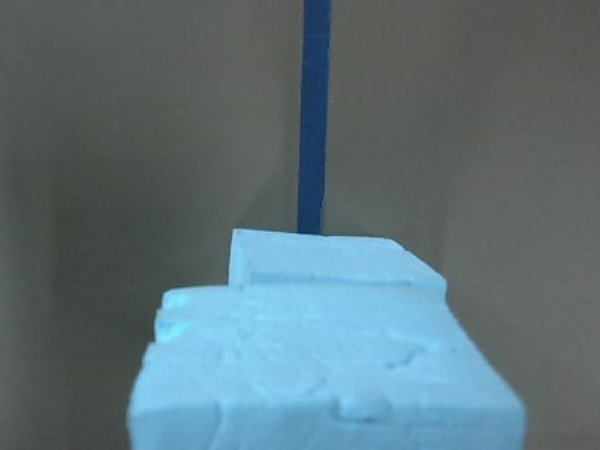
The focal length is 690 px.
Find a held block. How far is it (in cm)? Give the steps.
Location: (328, 426)
Edges: (132, 395), (516, 395)
Size in the image = 516 - 132 = 384 px
Physical size ≈ 6.7 cm
Depth = focal length * physical size / size in the image = 690 * 6.7 / 384 = 12.0 cm
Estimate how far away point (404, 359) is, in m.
0.134
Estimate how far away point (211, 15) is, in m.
0.246
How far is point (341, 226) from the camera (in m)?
0.263
